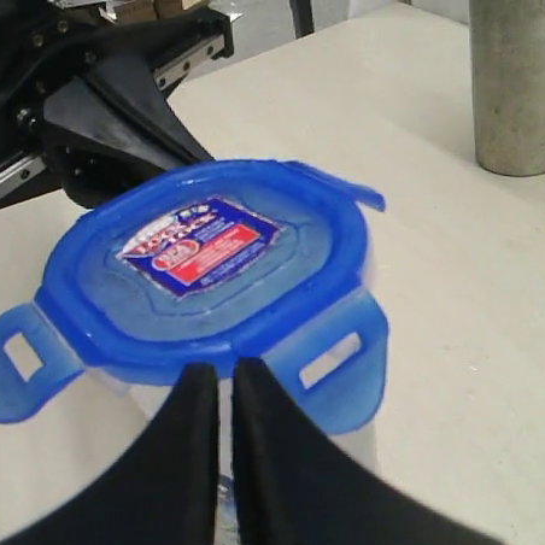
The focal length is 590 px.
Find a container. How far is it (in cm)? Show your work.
Pixel: (218, 264)
Edge pixels: (65, 236), (371, 422)
Size in the image = sqrt((371 - 65)^2 + (422 - 236)^2) = 358 px
Actual size ≈ 10.1 cm
Distance = focal length * actual size / size in the image = 590 * 10.1 / 358 = 16.6 cm
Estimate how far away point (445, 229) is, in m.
0.413
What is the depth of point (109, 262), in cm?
16.8
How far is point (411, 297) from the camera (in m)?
0.370
